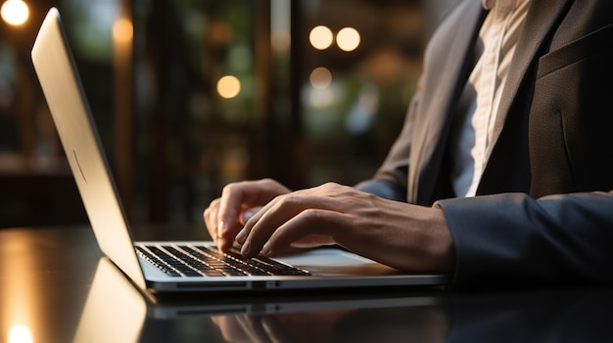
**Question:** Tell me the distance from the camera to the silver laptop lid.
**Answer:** approx. 30.8 in

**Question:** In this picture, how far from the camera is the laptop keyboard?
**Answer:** approx. 33.4 in

